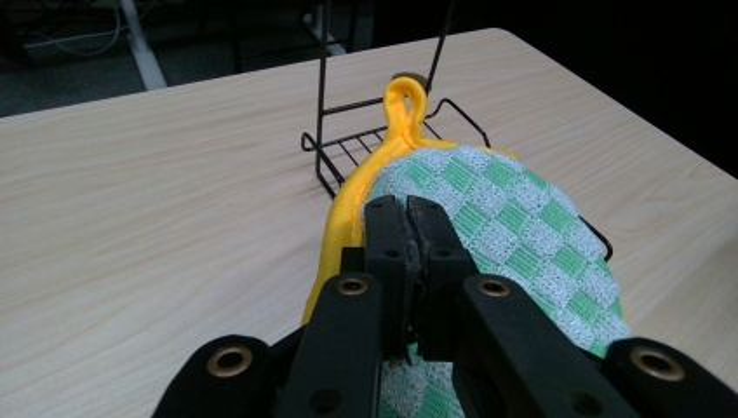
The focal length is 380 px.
distance camera the pot holder near <496, 216>
5.1 inches

Depth to the spot at <357, 310>, please.
2.5 inches

Which of the spot at <171, 284> and the spot at <418, 70> is at the greater distance from the camera?
the spot at <418, 70>

Say the depth of the spot at <190, 40>.
62.9 inches

